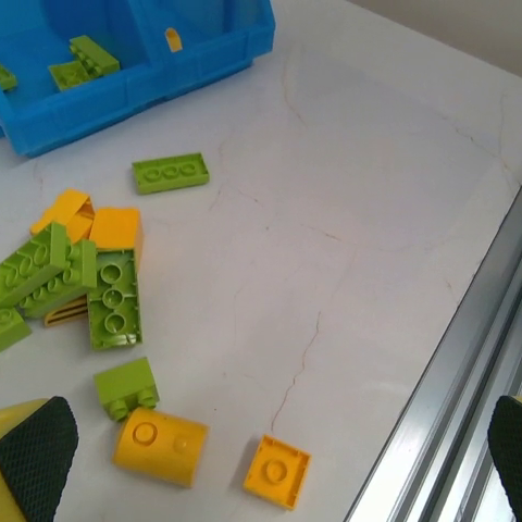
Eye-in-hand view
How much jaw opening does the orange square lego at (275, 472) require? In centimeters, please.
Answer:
about 3.2 cm
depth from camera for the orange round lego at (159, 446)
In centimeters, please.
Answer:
about 23.2 cm
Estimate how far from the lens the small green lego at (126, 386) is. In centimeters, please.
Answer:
about 24.6 cm
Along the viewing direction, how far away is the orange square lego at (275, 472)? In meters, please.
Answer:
about 0.249 m
